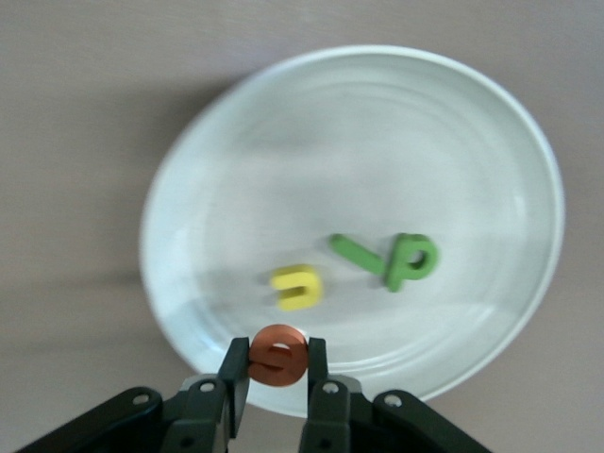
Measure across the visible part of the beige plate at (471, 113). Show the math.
Real size: about 19.1 cm
Opposite edges: (151, 187), (559, 248)
Apparent size = sqrt((559 - 151)^2 + (248 - 187)^2) = 413 px
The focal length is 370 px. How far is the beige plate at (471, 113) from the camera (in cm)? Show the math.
Depth = focal length * real size / apparent size = 370 * 19.1 / 413 = 17.1 cm
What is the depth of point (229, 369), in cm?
13.2
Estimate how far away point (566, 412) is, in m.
0.261
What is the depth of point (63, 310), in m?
0.203
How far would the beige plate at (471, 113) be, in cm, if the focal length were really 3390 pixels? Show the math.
Depth = focal length * real size / apparent size = 3390 * 19.1 / 413 = 156.8 cm
